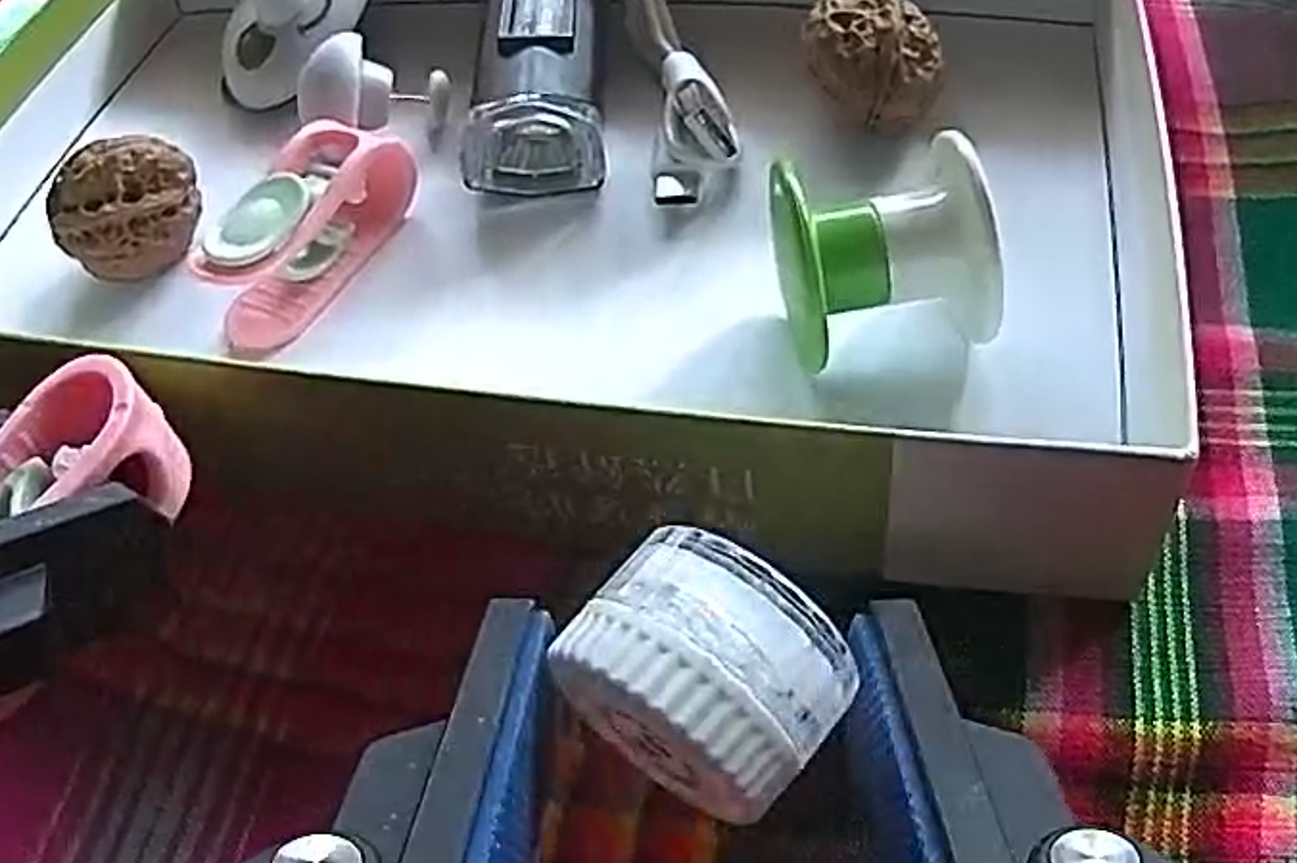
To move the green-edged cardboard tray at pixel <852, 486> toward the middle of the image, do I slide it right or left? Left.
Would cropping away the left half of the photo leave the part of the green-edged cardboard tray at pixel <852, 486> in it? Yes.
